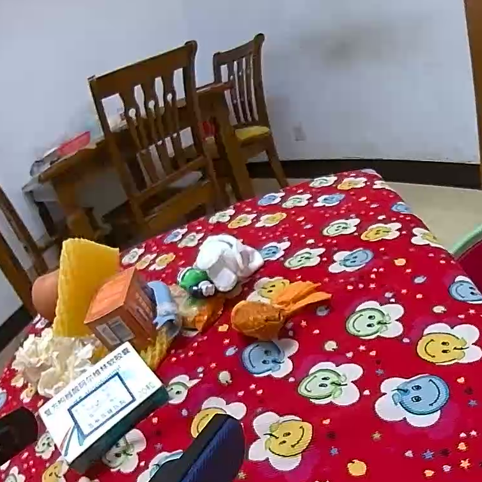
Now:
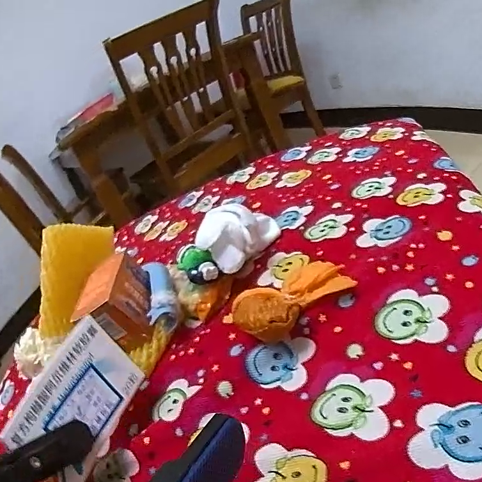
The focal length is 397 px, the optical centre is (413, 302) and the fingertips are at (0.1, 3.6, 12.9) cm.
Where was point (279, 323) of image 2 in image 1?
[273, 321]
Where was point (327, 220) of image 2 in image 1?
[303, 252]
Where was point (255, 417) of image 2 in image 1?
[250, 397]
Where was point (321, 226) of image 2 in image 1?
[298, 257]
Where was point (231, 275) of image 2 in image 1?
[224, 294]
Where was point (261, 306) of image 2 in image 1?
[258, 309]
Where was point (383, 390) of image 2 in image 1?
[354, 370]
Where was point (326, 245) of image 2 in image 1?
[303, 271]
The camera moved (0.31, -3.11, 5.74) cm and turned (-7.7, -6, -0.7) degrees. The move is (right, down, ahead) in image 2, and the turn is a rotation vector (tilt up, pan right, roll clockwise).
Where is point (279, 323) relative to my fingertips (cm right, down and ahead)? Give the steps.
Same point in image 1: (273, 321)
Lens distortion: small
Corrected for the turn = (273, 321) rotated by (7.7, 6, 0.7) degrees = (318, 266)
Shift in y = 266 - 323 = -57 px
Pixels from centre = 266 - 302 = -36 px
Depth = (focal length × move down - pixels from centre × move ahead) / shift = (397 × (-3.11) - (-36) × 5.74) / (-57) = (-1234.67 - (-206.64)) / (-57) = -1028.03 / (-57) = 18.0 cm
Right of the camera ≈ -6.3 cm
Down from the camera ≈ 1.0 cm
From the fingertips = (right, down, depth) - fingertips = (-6.3, 1.0, 18.0) - (0.1, 3.6, 12.9) = (-6.4, -2.6, 5.1) cm
Would the fingertips close on that exact spot? no
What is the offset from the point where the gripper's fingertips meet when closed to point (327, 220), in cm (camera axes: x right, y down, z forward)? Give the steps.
Same point in image 1: (303, 252)
Lens distortion: too large to triangulate
Depth by eye ≈ 29.7 cm
Right of the camera ≈ -6.6 cm
Down from the camera ≈ -6.4 cm
From the fingertips = (right, down, depth) - fingertips = (-6.6, -6.4, 29.7) - (0.1, 3.6, 12.9) = (-6.7, -10.0, 16.8) cm
Would the fingertips close on that exact spot? no
